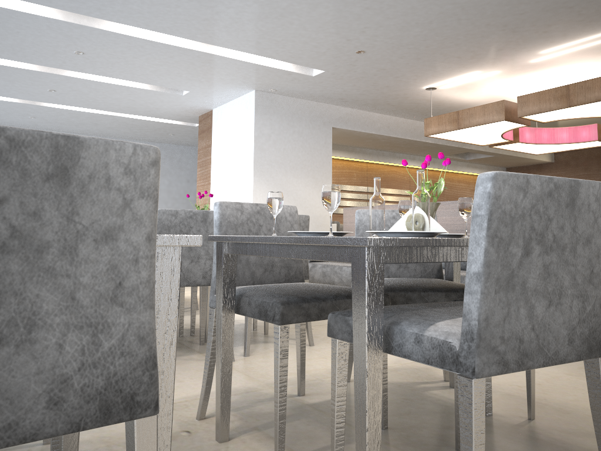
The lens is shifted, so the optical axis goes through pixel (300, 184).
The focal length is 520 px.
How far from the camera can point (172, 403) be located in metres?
0.89

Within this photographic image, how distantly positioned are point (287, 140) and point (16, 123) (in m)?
5.10

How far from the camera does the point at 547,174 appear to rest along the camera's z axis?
10576mm

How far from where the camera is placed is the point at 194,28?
471 cm

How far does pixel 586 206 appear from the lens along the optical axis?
3.59 feet

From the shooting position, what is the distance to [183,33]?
15.8 ft

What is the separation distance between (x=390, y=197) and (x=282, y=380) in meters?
8.31

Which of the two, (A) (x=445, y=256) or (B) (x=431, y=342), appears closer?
(B) (x=431, y=342)

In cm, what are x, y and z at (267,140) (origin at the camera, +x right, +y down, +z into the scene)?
(-43, -58, 672)

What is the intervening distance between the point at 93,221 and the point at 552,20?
4717 millimetres

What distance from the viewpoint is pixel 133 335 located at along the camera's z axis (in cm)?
71

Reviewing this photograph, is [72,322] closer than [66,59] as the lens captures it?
Yes

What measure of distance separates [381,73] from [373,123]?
1899 mm

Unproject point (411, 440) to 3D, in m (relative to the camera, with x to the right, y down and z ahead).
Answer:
(0.35, 0.80, 1.63)

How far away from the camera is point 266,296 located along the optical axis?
1.58 metres

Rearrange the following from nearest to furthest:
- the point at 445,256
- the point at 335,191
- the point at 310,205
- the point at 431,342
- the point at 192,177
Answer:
1. the point at 431,342
2. the point at 445,256
3. the point at 335,191
4. the point at 310,205
5. the point at 192,177

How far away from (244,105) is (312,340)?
14.4 ft

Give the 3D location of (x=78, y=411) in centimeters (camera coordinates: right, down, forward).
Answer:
(-28, 29, 66)

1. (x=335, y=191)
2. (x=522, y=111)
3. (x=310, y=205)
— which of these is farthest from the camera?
(x=310, y=205)

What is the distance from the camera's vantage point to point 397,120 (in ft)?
26.5

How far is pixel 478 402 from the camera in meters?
0.94

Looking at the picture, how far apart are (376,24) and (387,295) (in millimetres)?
3358

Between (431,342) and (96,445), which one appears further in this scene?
(96,445)
